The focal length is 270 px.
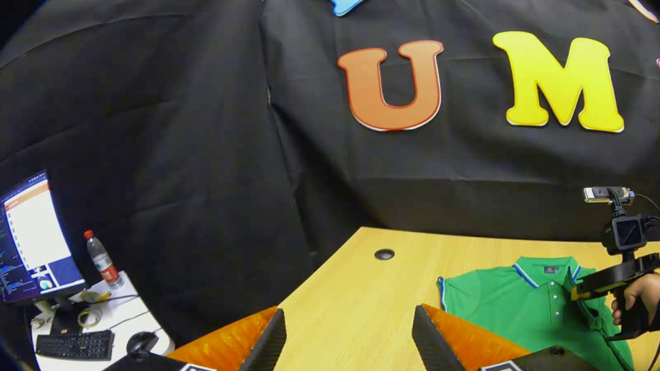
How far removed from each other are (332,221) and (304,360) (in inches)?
22.55

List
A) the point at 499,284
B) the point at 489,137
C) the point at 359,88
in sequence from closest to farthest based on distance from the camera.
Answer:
the point at 499,284, the point at 489,137, the point at 359,88

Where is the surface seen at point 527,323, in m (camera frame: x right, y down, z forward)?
(0.337, 0.264, 0.293)

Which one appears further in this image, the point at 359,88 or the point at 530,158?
the point at 359,88

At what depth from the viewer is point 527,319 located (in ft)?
0.983

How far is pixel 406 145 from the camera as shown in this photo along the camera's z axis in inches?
25.93

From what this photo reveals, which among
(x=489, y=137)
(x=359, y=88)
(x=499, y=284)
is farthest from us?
(x=359, y=88)

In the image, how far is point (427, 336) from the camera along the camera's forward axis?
4.09 inches

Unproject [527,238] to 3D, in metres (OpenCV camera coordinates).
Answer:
(0.527, 0.150, 0.543)

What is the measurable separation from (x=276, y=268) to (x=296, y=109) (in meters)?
0.592

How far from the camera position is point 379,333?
1.242 feet

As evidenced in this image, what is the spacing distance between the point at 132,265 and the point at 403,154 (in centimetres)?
83.1

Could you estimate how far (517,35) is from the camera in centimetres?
41.8

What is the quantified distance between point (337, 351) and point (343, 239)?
0.538 metres

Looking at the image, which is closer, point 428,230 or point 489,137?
point 489,137

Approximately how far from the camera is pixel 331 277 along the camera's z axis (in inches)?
22.82

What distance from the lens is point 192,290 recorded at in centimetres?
66.8

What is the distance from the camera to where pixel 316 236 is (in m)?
0.919

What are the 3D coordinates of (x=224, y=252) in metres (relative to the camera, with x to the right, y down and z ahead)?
(-0.327, 0.226, 0.730)

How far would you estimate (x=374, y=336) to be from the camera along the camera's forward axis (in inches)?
14.80

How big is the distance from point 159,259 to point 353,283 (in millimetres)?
543

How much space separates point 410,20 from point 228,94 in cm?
56.4
